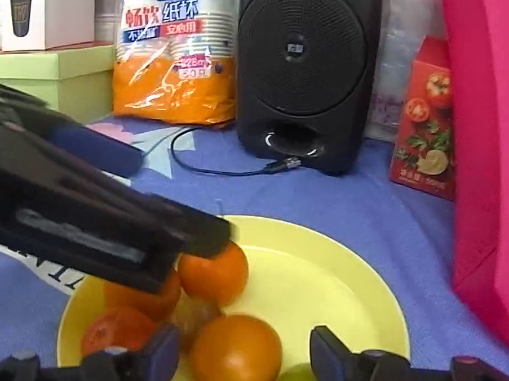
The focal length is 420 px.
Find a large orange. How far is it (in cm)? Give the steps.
Pixel: (217, 280)
Edges: (182, 287), (248, 268)
Size in pixels = sqrt((248 - 182)^2 + (287 - 268)^2) = 69 px
Physical size ≈ 3.8 cm
Distance from the camera = focal length * physical size / size in pixels = 420 * 3.8 / 69 = 23.1 cm
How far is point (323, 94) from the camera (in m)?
0.331
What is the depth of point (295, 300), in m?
0.246
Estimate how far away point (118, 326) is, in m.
0.183
